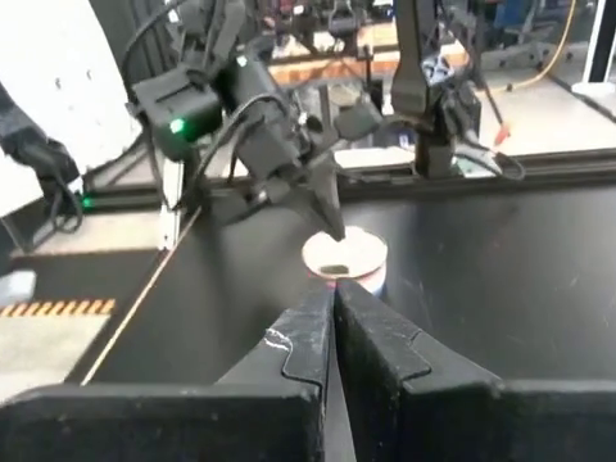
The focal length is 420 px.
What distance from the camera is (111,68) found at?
324.8 centimetres

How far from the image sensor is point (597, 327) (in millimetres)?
353

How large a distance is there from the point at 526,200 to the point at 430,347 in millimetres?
538

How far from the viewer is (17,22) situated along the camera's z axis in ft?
8.038

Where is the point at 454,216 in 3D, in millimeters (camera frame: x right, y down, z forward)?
(186, -19, 531)

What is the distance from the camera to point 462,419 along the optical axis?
1.68 inches

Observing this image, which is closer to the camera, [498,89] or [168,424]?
[168,424]

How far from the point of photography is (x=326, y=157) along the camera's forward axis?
0.385m

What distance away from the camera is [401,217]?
0.545 meters

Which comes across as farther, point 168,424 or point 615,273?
point 615,273

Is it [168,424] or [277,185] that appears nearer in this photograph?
[168,424]

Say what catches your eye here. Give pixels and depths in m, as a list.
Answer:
- can (343,253): 0.405 m

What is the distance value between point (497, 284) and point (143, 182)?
0.579 m

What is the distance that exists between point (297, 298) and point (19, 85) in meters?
2.827

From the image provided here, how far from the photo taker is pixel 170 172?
59.4 centimetres

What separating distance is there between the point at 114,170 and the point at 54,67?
84.4cm

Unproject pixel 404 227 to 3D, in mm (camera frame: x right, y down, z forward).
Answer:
(121, -4, 523)

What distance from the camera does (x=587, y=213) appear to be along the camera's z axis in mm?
493
